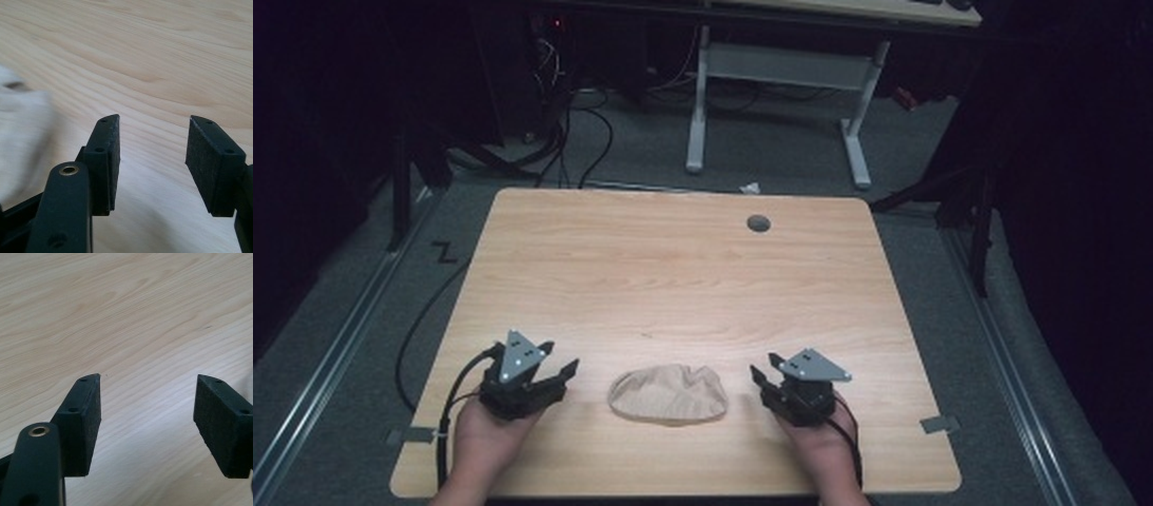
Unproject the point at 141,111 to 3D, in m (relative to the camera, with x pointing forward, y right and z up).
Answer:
(0.176, 0.012, 0.012)

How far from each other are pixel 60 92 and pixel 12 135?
0.050 metres

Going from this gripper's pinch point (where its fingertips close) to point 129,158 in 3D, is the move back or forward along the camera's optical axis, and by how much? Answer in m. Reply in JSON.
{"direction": "forward", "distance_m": 0.038}

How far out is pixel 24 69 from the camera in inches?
7.99

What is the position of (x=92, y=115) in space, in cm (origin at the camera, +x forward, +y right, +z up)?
(17.2, -2.5, 0.8)

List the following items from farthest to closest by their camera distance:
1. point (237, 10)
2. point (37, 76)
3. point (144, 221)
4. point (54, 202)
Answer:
point (237, 10)
point (37, 76)
point (144, 221)
point (54, 202)

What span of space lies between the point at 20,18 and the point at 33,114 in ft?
0.499

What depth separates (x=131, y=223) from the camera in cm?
12.5

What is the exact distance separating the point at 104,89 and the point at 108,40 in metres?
0.074

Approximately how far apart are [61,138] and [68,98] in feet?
0.127

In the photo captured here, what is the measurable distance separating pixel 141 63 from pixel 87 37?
7.0 centimetres

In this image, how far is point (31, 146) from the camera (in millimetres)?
153

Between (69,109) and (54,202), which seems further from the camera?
(69,109)

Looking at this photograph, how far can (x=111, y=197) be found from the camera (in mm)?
80

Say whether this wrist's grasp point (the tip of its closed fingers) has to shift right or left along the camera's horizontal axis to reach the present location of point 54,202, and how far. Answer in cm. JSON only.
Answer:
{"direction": "left", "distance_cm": 3.2}

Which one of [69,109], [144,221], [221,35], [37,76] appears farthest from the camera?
[221,35]

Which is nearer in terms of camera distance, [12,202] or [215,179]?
[215,179]

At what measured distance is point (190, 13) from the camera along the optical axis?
0.920ft

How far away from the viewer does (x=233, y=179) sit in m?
0.074

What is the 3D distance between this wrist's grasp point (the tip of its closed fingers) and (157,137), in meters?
0.050

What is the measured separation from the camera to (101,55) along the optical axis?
8.64 inches

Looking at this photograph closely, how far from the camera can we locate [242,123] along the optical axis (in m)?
0.172

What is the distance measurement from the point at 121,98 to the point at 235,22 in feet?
0.627

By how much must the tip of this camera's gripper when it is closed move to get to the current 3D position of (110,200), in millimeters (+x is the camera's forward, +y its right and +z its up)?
(-32, -19, -19)

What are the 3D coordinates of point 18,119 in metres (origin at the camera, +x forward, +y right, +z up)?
(0.168, -0.078, 0.005)

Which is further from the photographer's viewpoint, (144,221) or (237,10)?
(237,10)

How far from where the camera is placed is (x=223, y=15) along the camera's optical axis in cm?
28.1
